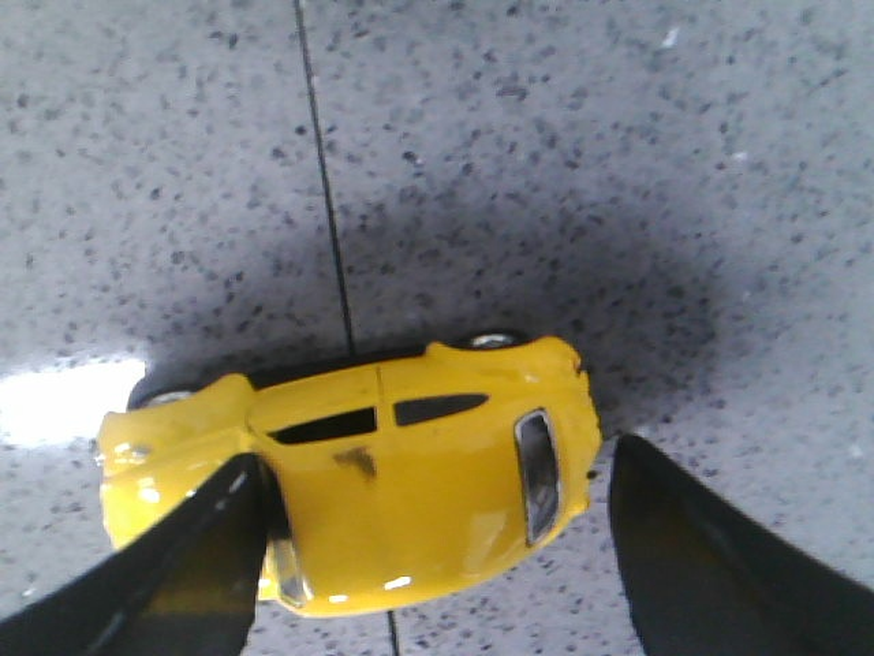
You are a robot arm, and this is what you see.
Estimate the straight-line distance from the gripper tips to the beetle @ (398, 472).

Measured from the fingertips, the beetle @ (398, 472) is 1.2 centimeters away.

